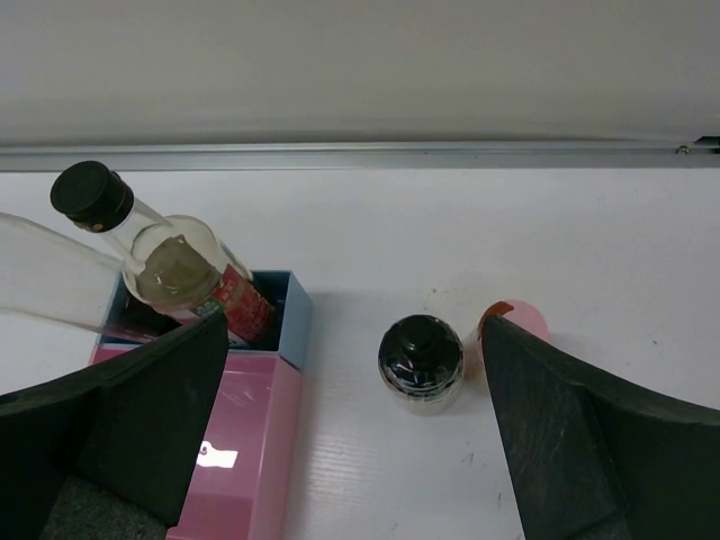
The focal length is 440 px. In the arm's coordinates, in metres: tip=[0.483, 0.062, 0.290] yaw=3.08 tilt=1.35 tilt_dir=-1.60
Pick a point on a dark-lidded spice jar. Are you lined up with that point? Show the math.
Dark-lidded spice jar: pixel (420, 361)
Going straight down, the gripper lands at: (407, 427)
Error right in the picture ≈ 0.018 m
Error up in the picture ≈ 0.024 m
Picture right, in the arm's axes = (cos(yaw), sin(yaw)) = (cos(3.08), sin(3.08)) = (-0.998, 0.062)
Picture up, in the arm's axes = (-sin(yaw), cos(yaw)) = (-0.062, -0.998)
Move = error right · picture right + error up · picture up = 0.018 · (-0.998, 0.062) + 0.024 · (-0.062, -0.998) = (-0.019, -0.023) m
Goal = tip + move = (0.483, 0.062) + (-0.019, -0.023) = (0.464, 0.039) m
Distance to move = √((-0.019)² + (-0.023)²) = 0.030 m
Lined up (within 0.02 m)? 0.030 ≥ 0.02, so no
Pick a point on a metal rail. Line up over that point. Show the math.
Metal rail: pixel (360, 156)
Going straight down, the gripper lands at: (407, 427)
Error right in the picture ≈ -0.045 m
Error up in the picture ≈ 0.306 m
Picture right, in the arm's axes = (cos(yaw), sin(yaw)) = (cos(3.08), sin(3.08)) = (-0.998, 0.062)
Picture up, in the arm's axes = (-sin(yaw), cos(yaw)) = (-0.062, -0.998)
Move = error right · picture right + error up · picture up = -0.045 · (-0.998, 0.062) + 0.306 · (-0.062, -0.998) = (0.026, -0.308) m
Goal = tip + move = (0.483, 0.062) + (0.026, -0.308) = (0.509, -0.246) m
Distance to move = √(0.026² + (-0.308)²) = 0.309 m
Lined up before the move (within 0.02 m)? 0.309 ≥ 0.02, so no
